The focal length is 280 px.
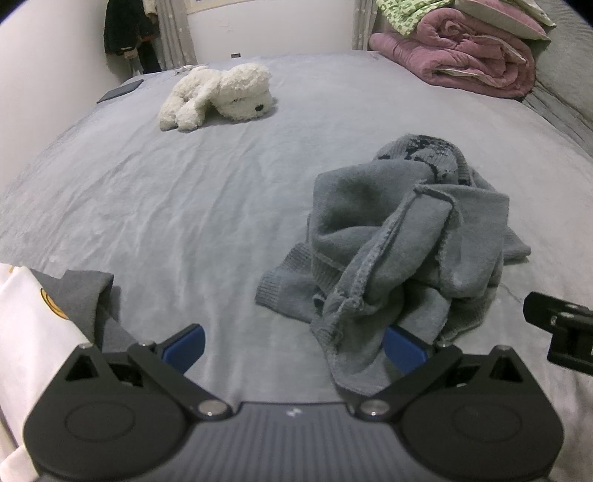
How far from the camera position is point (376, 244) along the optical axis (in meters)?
0.156

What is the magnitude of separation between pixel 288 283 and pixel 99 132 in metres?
0.812

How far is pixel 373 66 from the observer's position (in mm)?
812

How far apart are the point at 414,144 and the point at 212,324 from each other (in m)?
0.235

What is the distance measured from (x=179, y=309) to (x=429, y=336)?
20.6cm

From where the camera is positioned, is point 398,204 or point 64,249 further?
point 64,249

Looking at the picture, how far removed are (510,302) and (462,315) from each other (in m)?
0.072

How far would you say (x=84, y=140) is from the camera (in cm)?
60.8

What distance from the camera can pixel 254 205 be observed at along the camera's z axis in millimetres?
316

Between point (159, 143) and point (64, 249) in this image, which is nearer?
point (64, 249)

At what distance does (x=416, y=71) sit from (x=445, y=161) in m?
0.802

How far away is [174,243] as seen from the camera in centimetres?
28.6

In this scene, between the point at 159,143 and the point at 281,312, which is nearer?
the point at 281,312

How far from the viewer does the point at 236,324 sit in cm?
22.1

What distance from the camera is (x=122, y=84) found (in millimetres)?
1138

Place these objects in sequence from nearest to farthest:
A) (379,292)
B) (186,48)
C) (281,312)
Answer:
(379,292), (281,312), (186,48)

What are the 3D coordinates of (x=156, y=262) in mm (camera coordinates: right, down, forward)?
(-146, 1, 270)

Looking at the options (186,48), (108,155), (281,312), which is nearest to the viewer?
(281,312)

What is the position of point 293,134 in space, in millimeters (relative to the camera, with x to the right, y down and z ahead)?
(-1, -216, 436)

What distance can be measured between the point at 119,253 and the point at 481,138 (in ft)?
2.125

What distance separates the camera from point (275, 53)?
72.65 inches

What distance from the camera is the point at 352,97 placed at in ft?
1.843

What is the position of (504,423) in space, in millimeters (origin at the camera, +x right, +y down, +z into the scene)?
(49, 38, 43)
